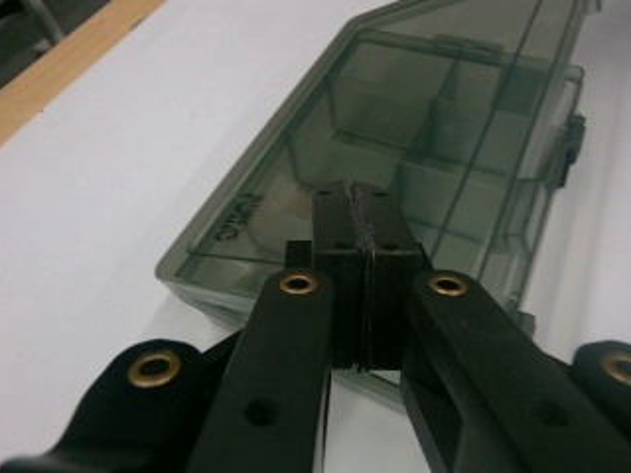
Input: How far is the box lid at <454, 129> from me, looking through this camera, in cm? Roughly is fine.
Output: 23 cm.
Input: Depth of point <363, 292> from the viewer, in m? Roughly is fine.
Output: 0.09 m.
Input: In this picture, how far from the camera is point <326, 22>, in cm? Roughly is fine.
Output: 36 cm.
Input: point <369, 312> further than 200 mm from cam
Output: No.
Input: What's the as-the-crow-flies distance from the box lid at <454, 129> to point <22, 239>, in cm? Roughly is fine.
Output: 26 cm.
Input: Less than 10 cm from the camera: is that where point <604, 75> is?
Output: No.
